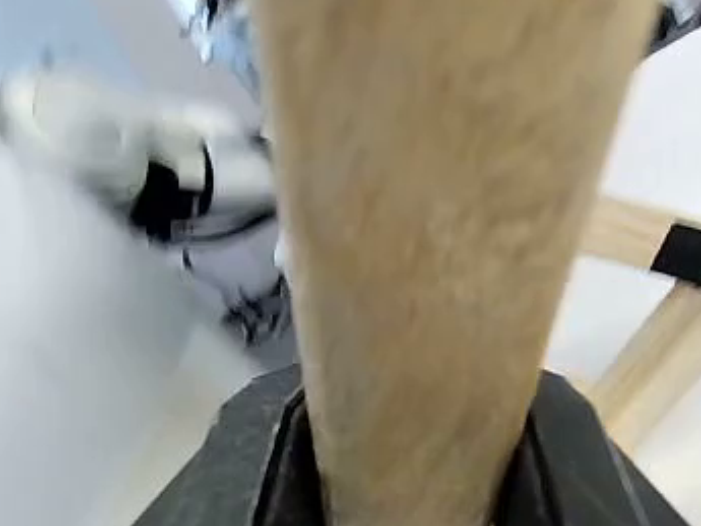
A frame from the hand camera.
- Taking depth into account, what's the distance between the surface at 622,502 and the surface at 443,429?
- 1.9 centimeters.
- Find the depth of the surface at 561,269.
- 5.3 centimeters.
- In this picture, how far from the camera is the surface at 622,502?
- 5.6 centimeters.
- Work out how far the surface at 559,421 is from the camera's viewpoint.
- 6.7 centimeters.
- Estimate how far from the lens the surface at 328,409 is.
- 6.2 centimeters.
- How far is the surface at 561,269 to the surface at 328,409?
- 2.7 centimeters.
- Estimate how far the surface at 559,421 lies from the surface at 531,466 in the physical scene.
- 0.8 centimeters.
